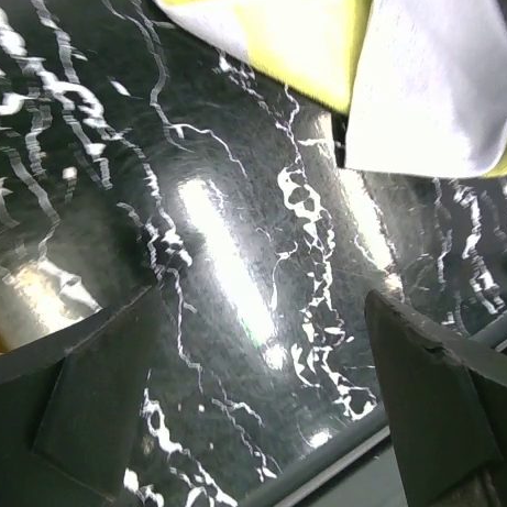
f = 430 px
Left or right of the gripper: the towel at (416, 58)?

Right.

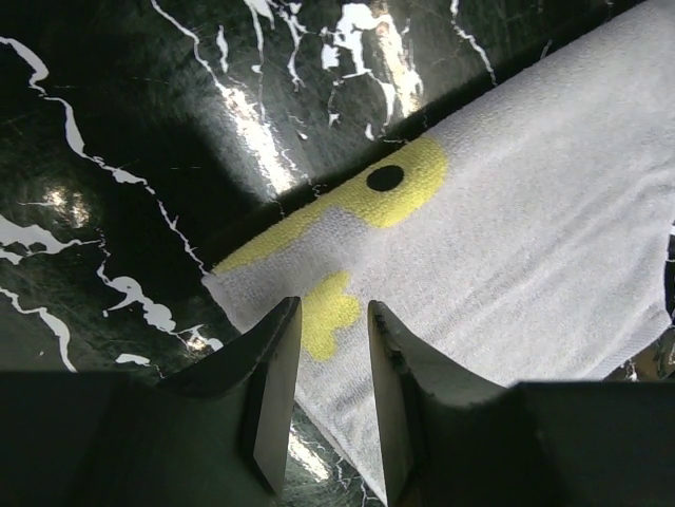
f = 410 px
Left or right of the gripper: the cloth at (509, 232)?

Right.

